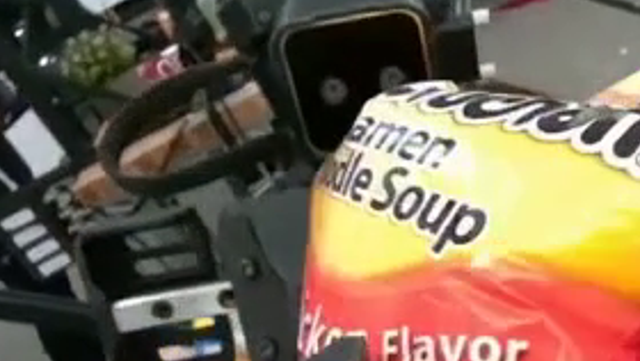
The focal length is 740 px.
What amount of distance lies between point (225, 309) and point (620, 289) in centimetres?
15.1

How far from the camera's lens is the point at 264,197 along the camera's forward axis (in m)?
0.21

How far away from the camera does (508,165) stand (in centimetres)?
11.4

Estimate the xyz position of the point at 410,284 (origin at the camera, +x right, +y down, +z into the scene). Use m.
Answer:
(0.014, 0.016, 0.113)

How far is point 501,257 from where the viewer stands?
106 millimetres

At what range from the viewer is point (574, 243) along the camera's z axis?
10.1cm

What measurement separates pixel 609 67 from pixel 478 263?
2982mm

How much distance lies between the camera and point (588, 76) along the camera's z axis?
2858 mm

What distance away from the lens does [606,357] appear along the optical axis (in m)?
0.10

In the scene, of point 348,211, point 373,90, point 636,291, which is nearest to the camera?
point 636,291

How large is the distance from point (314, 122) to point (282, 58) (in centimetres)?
2.1

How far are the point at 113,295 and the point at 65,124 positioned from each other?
1909 millimetres

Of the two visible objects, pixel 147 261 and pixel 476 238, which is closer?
pixel 476 238

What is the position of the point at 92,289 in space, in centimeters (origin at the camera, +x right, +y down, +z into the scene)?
(-6.6, 3.3, 23.6)

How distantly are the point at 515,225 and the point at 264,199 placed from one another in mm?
111

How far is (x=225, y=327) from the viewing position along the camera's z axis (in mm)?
240

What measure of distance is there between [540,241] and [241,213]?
11.8cm

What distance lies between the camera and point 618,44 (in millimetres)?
2976

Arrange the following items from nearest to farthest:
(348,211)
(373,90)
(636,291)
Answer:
1. (636,291)
2. (348,211)
3. (373,90)

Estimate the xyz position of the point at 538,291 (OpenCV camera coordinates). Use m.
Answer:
(0.031, 0.016, 0.103)

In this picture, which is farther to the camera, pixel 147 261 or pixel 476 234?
pixel 147 261

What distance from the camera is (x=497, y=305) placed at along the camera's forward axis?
10.5 centimetres
